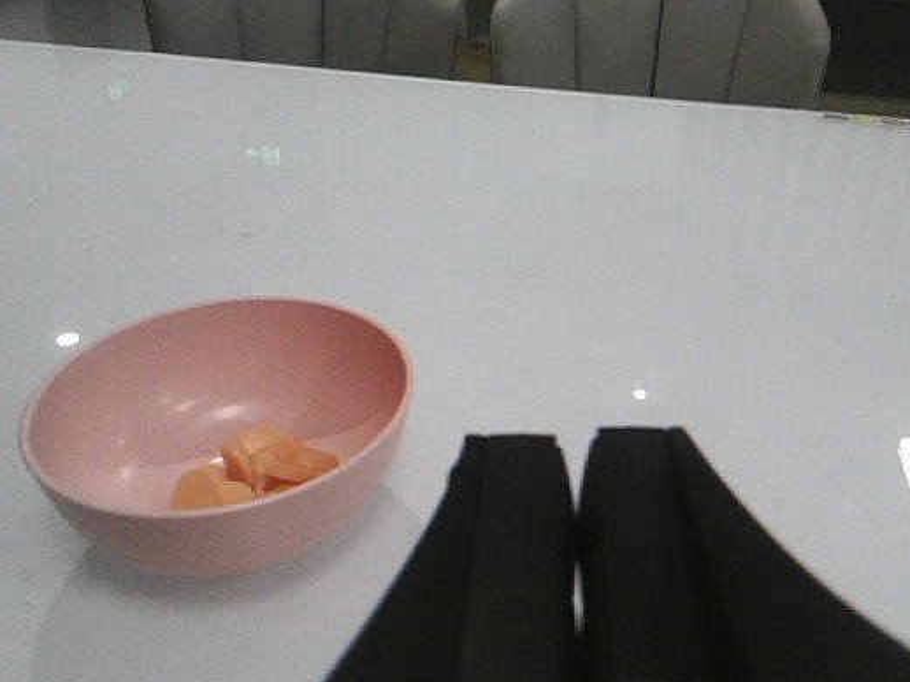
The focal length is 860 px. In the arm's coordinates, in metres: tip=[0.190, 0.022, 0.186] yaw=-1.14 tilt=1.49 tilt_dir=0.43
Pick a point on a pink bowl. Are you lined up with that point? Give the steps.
Pink bowl: pixel (144, 403)
Going straight down, the gripper lands at: (577, 496)
Offset right in the picture ≈ -0.168 m
Offset up in the picture ≈ 0.197 m
Picture right, in the arm's axes = (cos(yaw), sin(yaw)) = (cos(-1.14), sin(-1.14)) = (0.418, -0.909)
Picture up, in the arm's axes = (-sin(yaw), cos(yaw)) = (0.909, 0.418)
Move = offset right × picture right + offset up × picture up = -0.168 × (0.418, -0.909) + 0.197 × (0.909, 0.418) = (0.109, 0.235) m
New position = tip + move = (0.190, 0.022) + (0.109, 0.235) = (0.299, 0.257) m
Length of the move = √(0.109² + 0.235²) = 0.259 m
Lined up (within 0.02 m)? 0.259 ≥ 0.02, so no
